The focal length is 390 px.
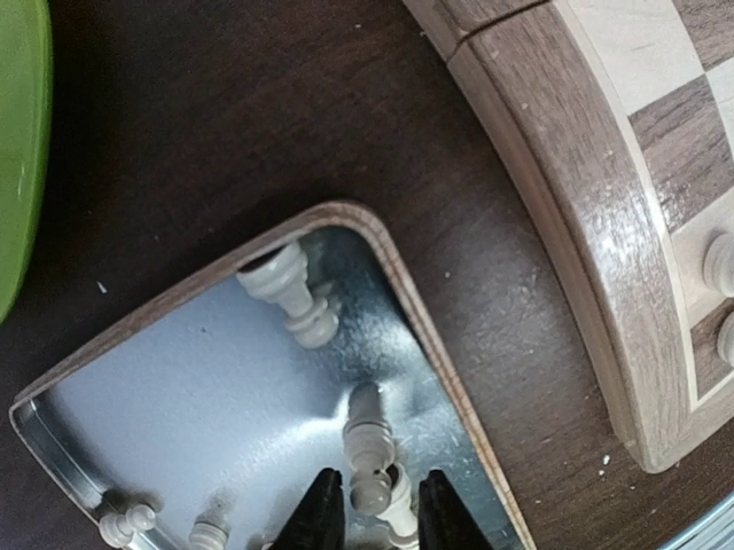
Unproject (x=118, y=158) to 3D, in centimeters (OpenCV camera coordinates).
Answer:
(-7.4, -3.7, 9.0)

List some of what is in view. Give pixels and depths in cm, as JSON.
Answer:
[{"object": "tray", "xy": [172, 401], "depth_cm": 11.2}, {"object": "table", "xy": [229, 126], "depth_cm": 8.9}, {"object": "board", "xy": [574, 219], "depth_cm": 7.2}]

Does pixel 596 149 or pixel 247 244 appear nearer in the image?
pixel 596 149

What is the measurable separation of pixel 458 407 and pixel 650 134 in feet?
0.275

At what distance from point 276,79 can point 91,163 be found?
6.3 centimetres

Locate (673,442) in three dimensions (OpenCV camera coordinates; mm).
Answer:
(96, 51, 93)

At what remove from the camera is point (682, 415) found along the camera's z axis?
3.52 inches

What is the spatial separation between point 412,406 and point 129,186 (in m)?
0.106

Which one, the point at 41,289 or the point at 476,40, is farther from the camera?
the point at 41,289

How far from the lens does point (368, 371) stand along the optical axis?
4.24 inches

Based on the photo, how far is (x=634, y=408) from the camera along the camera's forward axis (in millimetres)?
89

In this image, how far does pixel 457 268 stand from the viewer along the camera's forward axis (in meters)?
0.101

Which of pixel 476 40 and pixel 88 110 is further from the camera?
pixel 88 110

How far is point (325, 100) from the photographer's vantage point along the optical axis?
88 millimetres

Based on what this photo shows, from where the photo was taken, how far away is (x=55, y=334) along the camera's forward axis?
10.7cm

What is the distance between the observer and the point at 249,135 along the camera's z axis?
0.295ft

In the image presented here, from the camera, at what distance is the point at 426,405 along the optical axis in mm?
111

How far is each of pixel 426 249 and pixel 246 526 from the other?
129 mm
